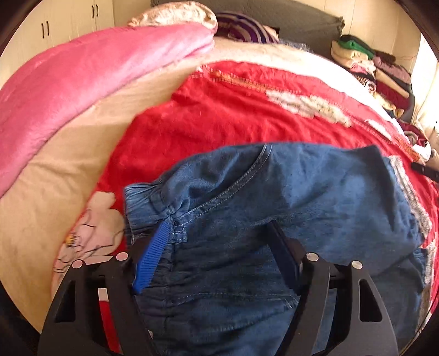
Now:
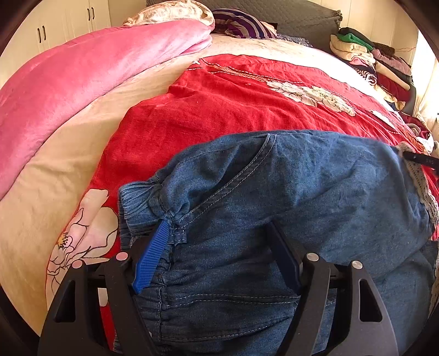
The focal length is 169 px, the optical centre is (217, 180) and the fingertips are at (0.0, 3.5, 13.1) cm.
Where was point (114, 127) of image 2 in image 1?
[120, 132]
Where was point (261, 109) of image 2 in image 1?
[260, 121]
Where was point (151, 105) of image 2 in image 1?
[157, 114]
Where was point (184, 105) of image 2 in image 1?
[188, 115]
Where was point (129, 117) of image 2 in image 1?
[136, 125]
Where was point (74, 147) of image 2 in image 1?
[79, 149]
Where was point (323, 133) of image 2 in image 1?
[315, 145]
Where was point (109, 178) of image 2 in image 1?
[115, 182]
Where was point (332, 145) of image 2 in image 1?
[323, 157]
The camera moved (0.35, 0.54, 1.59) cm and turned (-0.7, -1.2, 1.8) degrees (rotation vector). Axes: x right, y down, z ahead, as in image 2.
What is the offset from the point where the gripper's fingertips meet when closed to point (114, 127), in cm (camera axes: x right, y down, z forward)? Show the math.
In image 1: (120, 132)
Lens distortion: too large to triangulate
Depth ≈ 20.0 cm
Right of the camera ≈ -14.7 cm
Down from the camera ≈ -7.6 cm
Offset = (right, down, depth) - fingertips = (-14.7, -7.6, 20.0) - (0.0, 3.5, 13.1) = (-14.7, -11.1, 6.9) cm
Between the fingers? no
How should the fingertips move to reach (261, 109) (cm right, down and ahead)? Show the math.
In image 1: (260, 121)
Lens distortion: small
Corrected for the turn = (260, 121) rotated by (0.7, 1.2, -1.8) degrees = (262, 117)
Shift in y = 117 - 109 = 8 px, too small to triangulate
Depth ≈ 18.4 cm
Right of the camera ≈ 5.3 cm
Down from the camera ≈ -8.4 cm
Offset = (right, down, depth) - fingertips = (5.3, -8.4, 18.4) - (0.0, 3.5, 13.1) = (5.3, -11.9, 5.3) cm
Between the fingers? no
